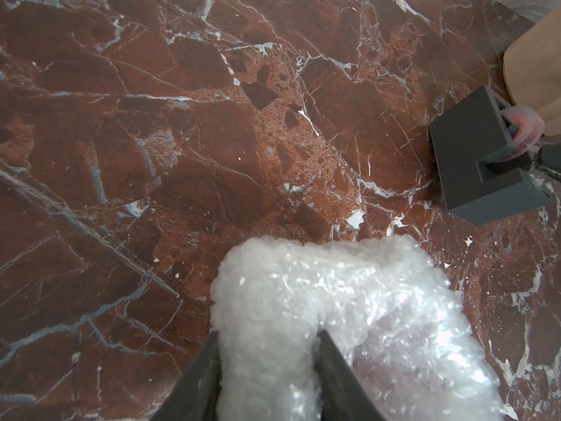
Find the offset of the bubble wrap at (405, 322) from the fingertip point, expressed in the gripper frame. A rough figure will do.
2 inches right; 0 inches up; 0 inches forward
